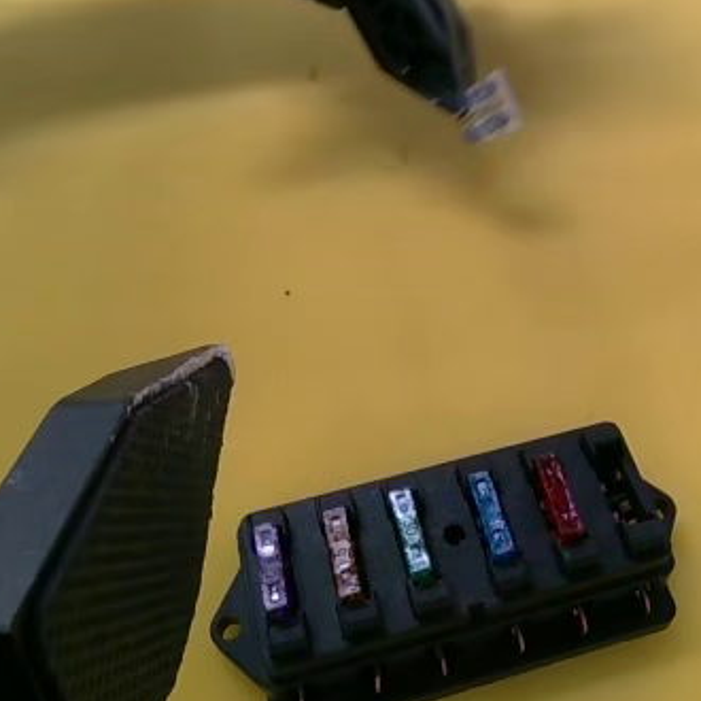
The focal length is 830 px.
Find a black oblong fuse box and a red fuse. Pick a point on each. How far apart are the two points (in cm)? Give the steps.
Black oblong fuse box: pixel (391, 593), depth: about 18.3 cm
Red fuse: pixel (557, 502), depth: about 19.2 cm
Gap in the image plane: about 4.2 cm
Depth gap = 19.2 - 18.3 = 0.9 cm
Total distance = sqrt(gap in the image plane^2 + depth gap^2) = sqrt(4.2^2 + 0.9^2) = 4.3 cm
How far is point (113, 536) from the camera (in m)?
0.067
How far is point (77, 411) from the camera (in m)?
0.074
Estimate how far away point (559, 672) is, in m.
0.191
